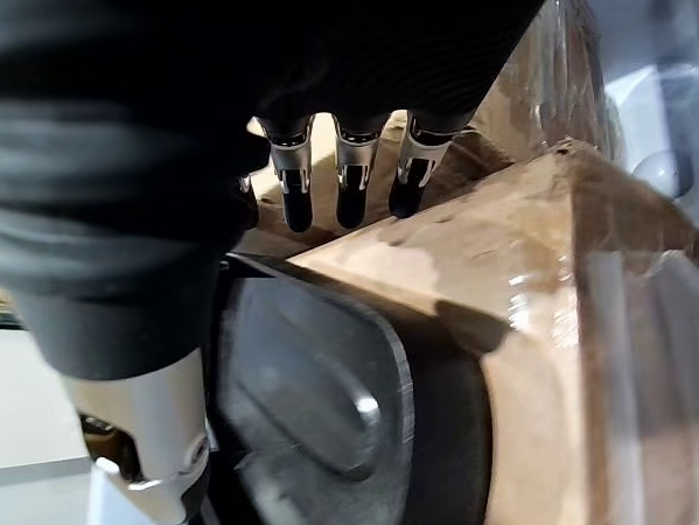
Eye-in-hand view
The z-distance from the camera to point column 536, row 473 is 11.2cm.
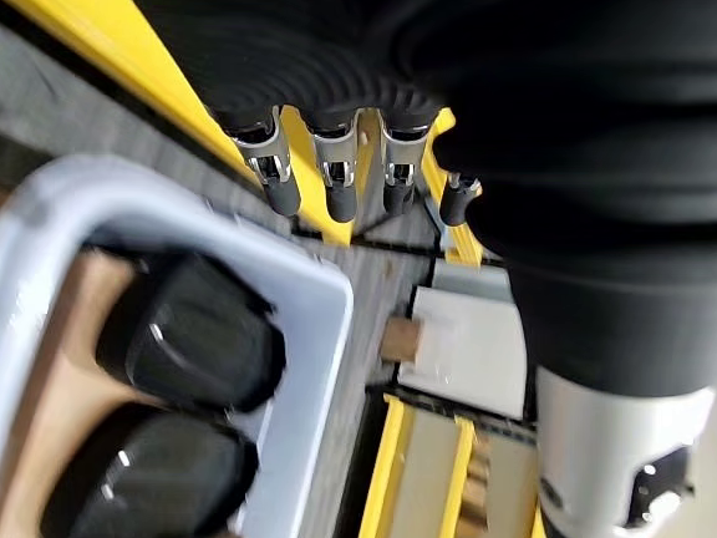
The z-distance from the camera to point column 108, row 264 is 26.4cm.
